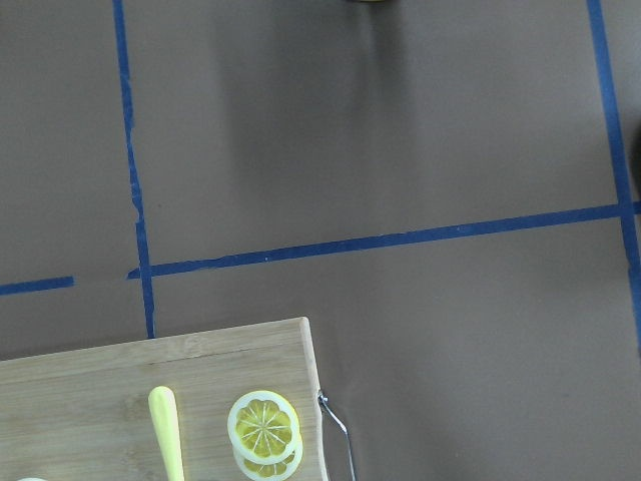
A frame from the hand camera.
Q1. does the point at 133,347 sit further than 22 in away from the lens
True or false?
A1. False

Q2. Where along the depth axis is the point at 191,153, counting from the camera?
A2. 16.3 in

Q3. How far is the point at 133,347 away from the point at 142,52?
A3. 10.4 in

Q4. I need to know: is the point at 376,57 over 35 in from the camera? True or false?
A4. False

